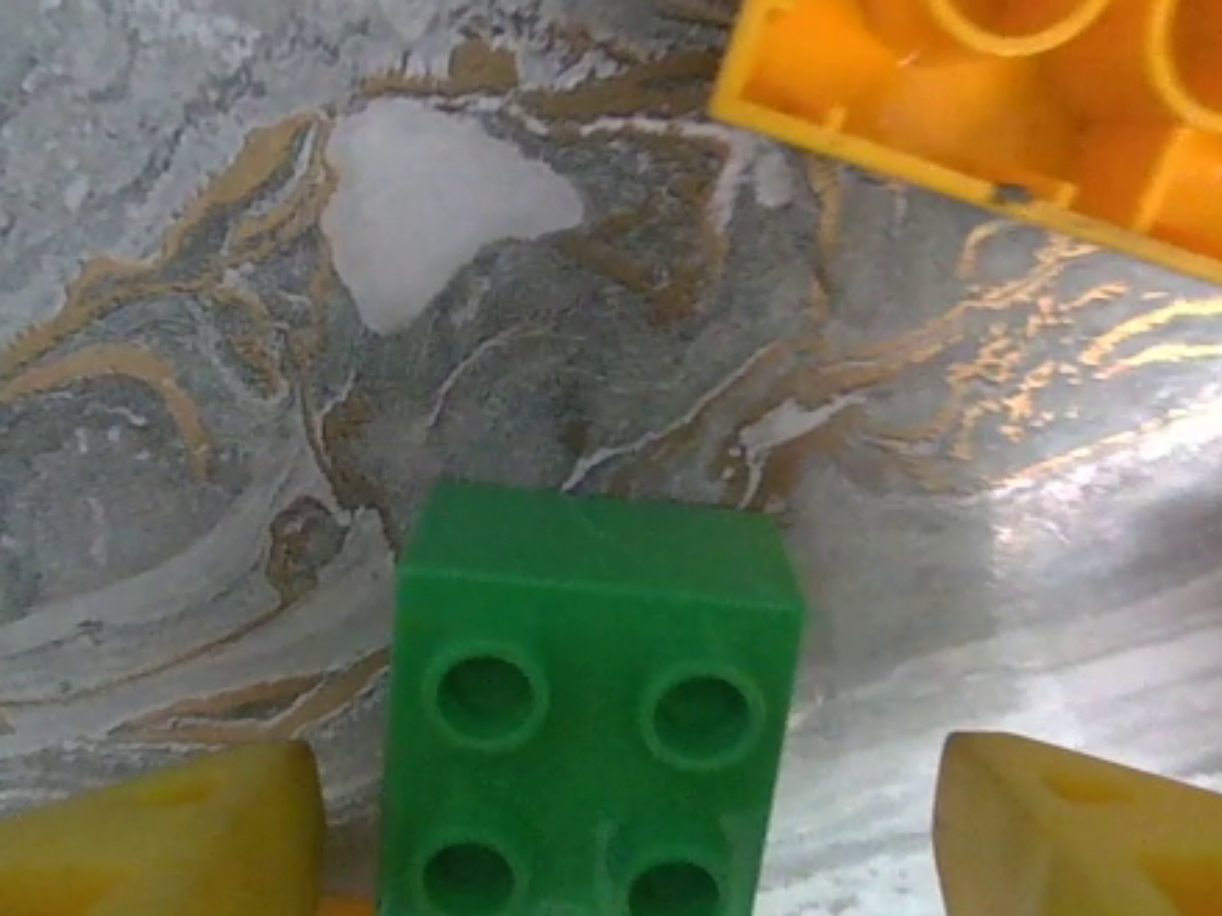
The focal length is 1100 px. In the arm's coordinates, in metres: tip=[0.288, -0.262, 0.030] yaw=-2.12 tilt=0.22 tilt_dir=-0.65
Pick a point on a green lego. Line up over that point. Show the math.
Green lego: pixel (599, 650)
Where the gripper would land: (624, 799)
Gap right in the image: about -0.002 m
Gap up in the image: about 0.018 m
Image right, in the arm's axes = (cos(yaw), sin(yaw)) = (cos(-2.12), sin(-2.12)) = (-0.522, -0.853)
Image up, in the arm's axes = (-sin(yaw), cos(yaw)) = (0.853, -0.522)
Move = gap right * image right + gap up * image up = -0.002 * (-0.522, -0.853) + 0.018 * (0.853, -0.522) = (0.016, -0.008) m
Target = tip + move = (0.288, -0.262) + (0.016, -0.008) = (0.304, -0.270) m
Length of the move = sqrt(0.016^2 + (-0.008)^2) = 0.018 m
Lined up already (within 0.02 m)? 0.018 < 0.02, so yes
